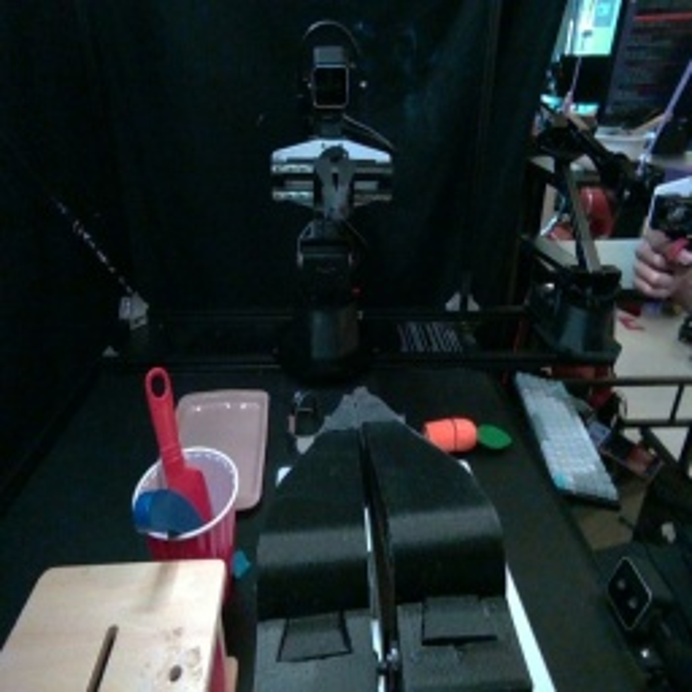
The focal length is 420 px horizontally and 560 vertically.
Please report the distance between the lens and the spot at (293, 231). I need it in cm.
93.1 cm
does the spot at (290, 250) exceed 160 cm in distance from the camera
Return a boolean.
false
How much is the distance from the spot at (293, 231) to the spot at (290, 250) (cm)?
3.3 cm
